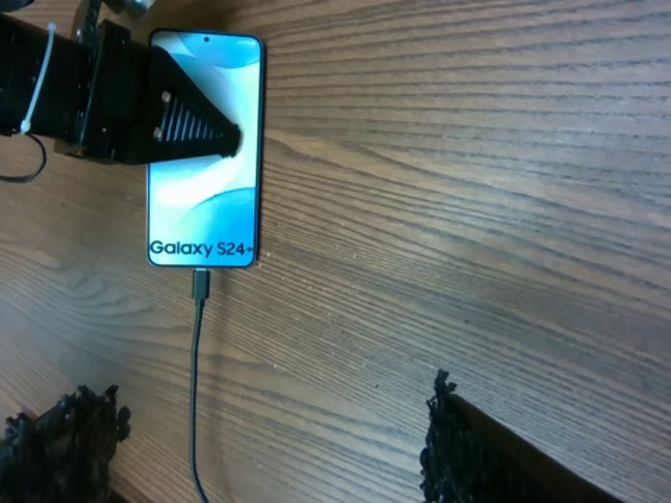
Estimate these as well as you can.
Prompt: Is the phone right of the gripper or left of it?
Response: left

Prompt: What is the remaining forward travel for the fingers to reach the phone, in mm? Digits only.
Response: 233

